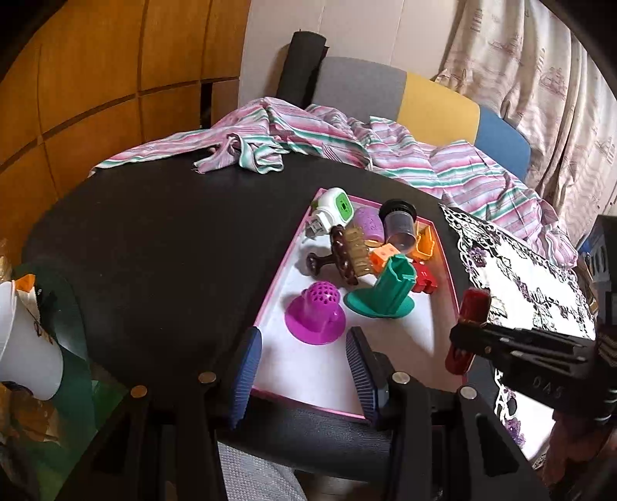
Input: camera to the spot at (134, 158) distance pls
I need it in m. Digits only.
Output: 0.431
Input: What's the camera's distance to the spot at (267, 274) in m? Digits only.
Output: 0.252
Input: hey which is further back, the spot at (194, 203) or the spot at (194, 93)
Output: spot at (194, 93)
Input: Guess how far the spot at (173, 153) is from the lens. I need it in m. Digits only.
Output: 0.456
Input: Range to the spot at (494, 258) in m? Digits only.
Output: 0.350
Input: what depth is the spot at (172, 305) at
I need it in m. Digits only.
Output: 0.208
